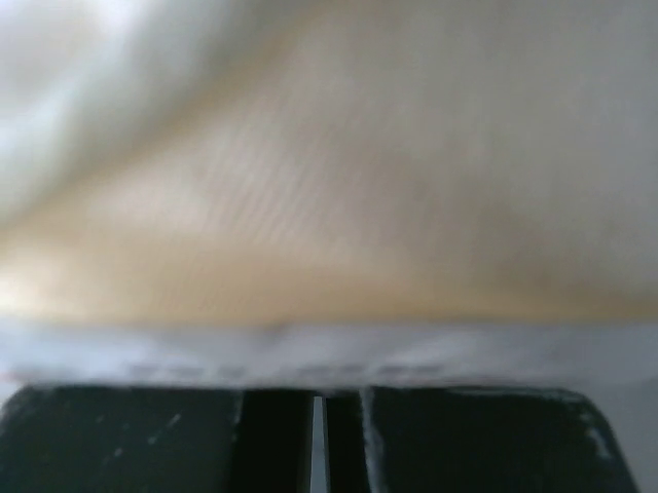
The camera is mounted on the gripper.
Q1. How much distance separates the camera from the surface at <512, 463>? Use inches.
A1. roughly 1.1 inches

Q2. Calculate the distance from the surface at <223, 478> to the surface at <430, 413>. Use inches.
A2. roughly 0.6 inches

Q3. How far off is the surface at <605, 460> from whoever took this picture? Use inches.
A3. roughly 1.2 inches

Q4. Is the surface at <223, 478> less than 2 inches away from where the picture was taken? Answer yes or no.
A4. yes

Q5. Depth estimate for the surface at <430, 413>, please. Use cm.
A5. roughly 3.1 centimeters

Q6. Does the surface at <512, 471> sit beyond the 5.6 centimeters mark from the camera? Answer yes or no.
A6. no

